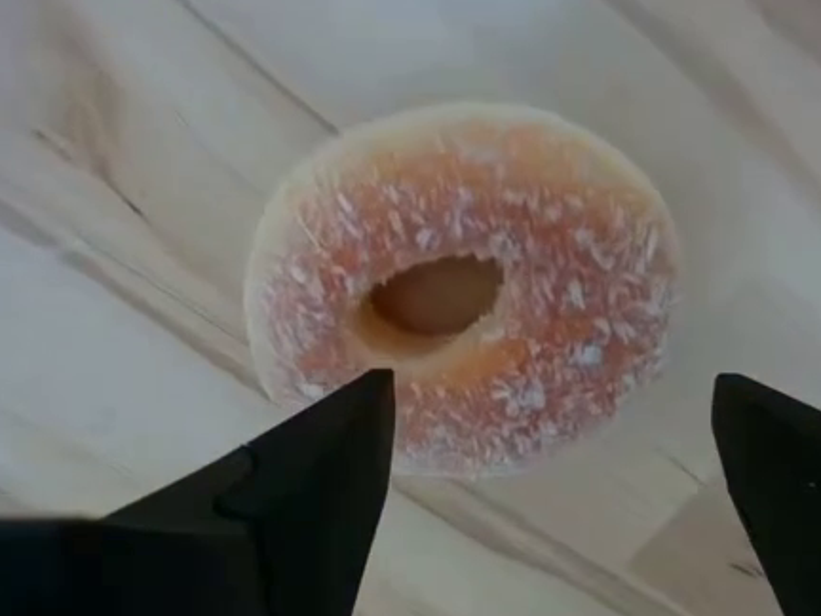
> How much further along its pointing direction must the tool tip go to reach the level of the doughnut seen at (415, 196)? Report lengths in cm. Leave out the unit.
2.1
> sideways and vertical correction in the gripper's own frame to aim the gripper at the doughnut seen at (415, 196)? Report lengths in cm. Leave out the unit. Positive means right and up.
(-2.7, 3.1)
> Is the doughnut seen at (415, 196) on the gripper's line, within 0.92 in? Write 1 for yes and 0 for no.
0
